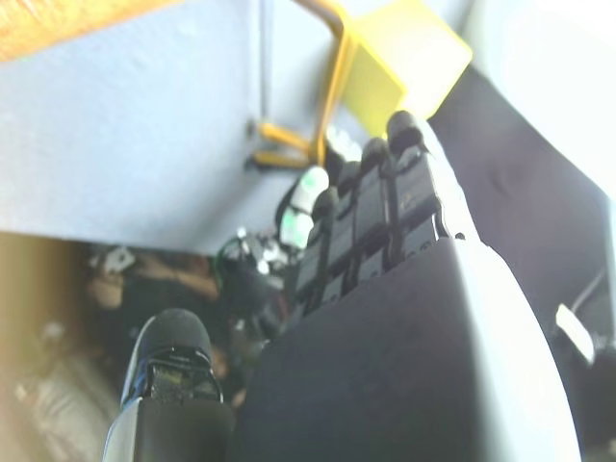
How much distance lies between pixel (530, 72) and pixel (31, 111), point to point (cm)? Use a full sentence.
A straight line from pixel (530, 72) to pixel (31, 111) would be 60.0 cm long.
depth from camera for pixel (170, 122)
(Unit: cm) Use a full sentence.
From the lens, pixel (170, 122) is about 29.2 cm away.
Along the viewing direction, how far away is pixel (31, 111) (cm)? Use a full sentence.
Pixel (31, 111) sits 20.2 cm from the camera.
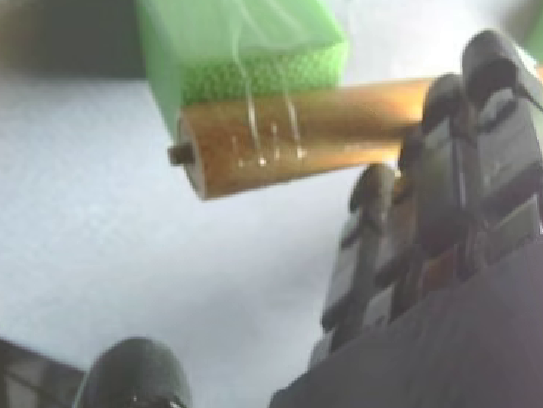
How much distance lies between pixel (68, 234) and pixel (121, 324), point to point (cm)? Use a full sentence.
A straight line from pixel (68, 234) to pixel (121, 324) would be 11.7 cm long.
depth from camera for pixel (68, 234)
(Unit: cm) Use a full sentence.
From the lens, pixel (68, 234) is about 29.5 cm away.
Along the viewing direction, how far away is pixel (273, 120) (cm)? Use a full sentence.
Pixel (273, 120) sits 15.2 cm from the camera.
